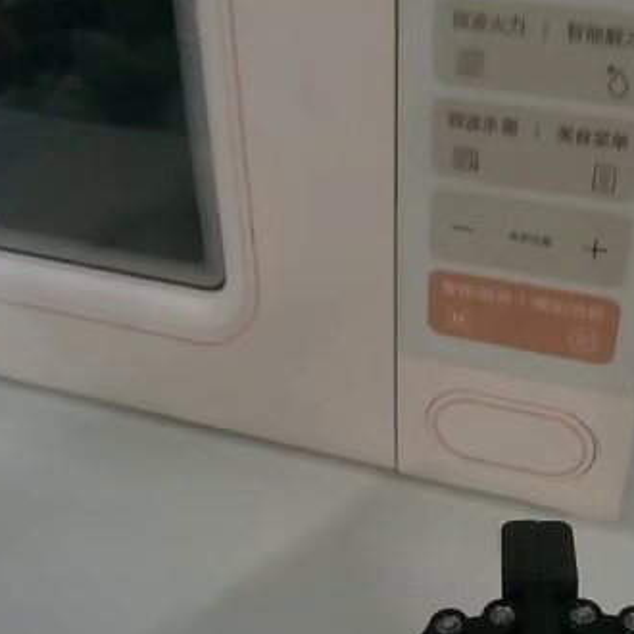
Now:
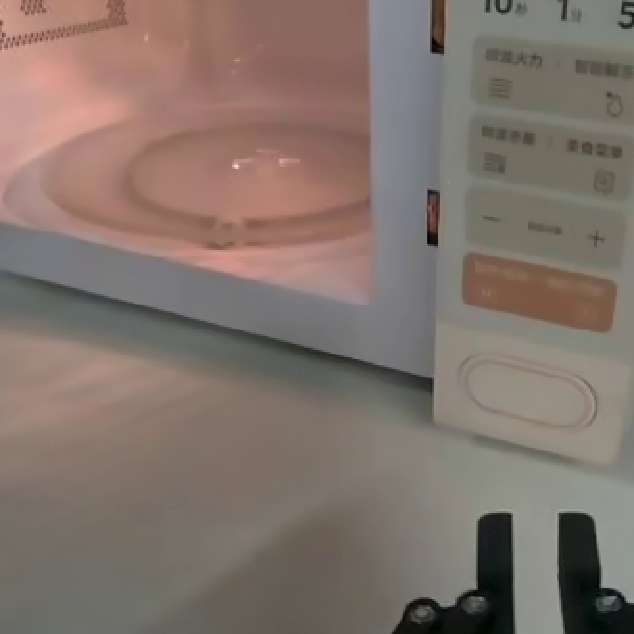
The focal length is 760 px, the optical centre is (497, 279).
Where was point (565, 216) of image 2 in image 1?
[556, 222]
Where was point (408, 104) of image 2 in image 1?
[354, 87]
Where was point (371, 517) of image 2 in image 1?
[325, 597]
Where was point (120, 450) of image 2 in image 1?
[8, 523]
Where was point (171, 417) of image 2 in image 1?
[77, 476]
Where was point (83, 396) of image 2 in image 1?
out of view
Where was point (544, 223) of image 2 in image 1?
[529, 232]
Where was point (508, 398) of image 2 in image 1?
[487, 442]
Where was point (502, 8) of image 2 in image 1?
out of view
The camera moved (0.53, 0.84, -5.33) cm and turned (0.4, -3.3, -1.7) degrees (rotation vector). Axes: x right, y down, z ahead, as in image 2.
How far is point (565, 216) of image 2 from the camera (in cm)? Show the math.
Match in image 1: (556, 222)
Lens distortion: small
With the camera's turn undone = (556, 222) rotated by (-0.4, 3.3, 1.7) degrees = (602, 229)
Disparity in x = 602 - 565 = 37 px
Pixels from centre = 602 - 497 = 105 px
Depth = (focal length · move right - pixels from centre · move ahead) / disparity = (760 · 0.53 - 105 · (-5.33)) / 37 = (402.8 - (-559.65)) / 37 = 962.45 / 37 = 26.0 cm
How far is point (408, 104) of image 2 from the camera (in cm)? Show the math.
Match in image 1: (354, 87)
Lens distortion: small
With the camera's turn undone = (354, 87) rotated by (-0.4, 3.3, 1.7) degrees = (405, 91)
Disparity in y = 91 - 104 = -13 px
Pixels from centre = 91 - 279 = -188 px
Depth = (focal length · move down - pixels from centre · move ahead) / disparity = (760 · 0.84 - (-188) · (-5.33)) / (-13) = (638.4 - 1002.04) / (-13) = -363.64 / (-13) = 28.0 cm
